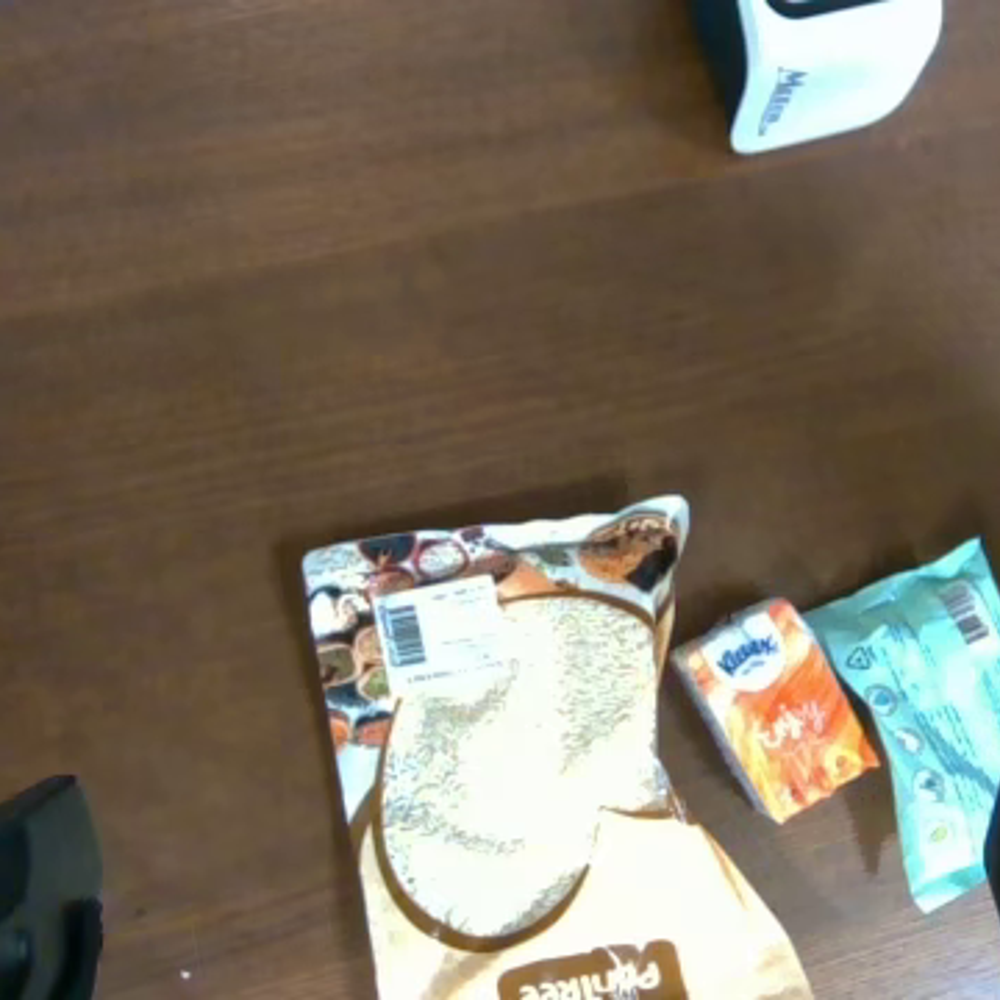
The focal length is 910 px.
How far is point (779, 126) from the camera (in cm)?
40.1
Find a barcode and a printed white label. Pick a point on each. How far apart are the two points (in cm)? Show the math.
Barcode: at (956, 595), depth ≈ 36.2 cm
Printed white label: at (445, 648), depth ≈ 35.6 cm
Offset in the image plane ≈ 20.6 cm
Depth offset = 36.2 − 35.6 = 0.6 cm
Distance = √(offset in the image plane² + depth offset²) = √(20.6² + 0.6²) = 20.6 cm
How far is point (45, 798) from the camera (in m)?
0.09
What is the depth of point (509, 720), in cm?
34.8
